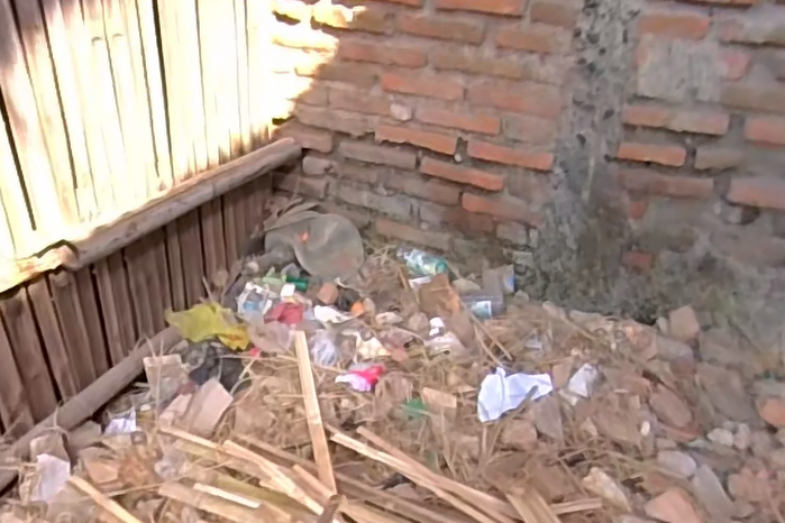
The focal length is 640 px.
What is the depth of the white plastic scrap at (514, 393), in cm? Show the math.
Endpoints: (477, 411), (550, 376)
True size ≈ 16.0 cm
Apparent size = √((550 - 477)² + (411 - 376)²) = 81 px
Distance = focal length · true size / apparent size = 640 · 16.0 / 81 = 126.4 cm
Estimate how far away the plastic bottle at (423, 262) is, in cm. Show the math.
Endpoints: (397, 254), (449, 270)
True size ≈ 13.7 cm
Apparent size = √((449 - 397)² + (270 - 254)²) = 54 px
Distance = focal length · true size / apparent size = 640 · 13.7 / 54 = 162.4 cm
